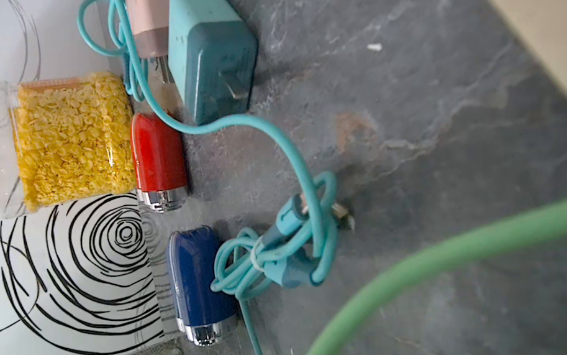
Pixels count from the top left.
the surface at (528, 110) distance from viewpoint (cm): 8.7
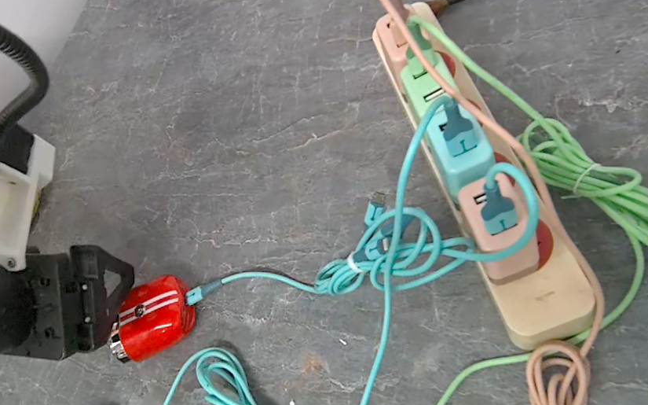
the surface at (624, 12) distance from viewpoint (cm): 39.3
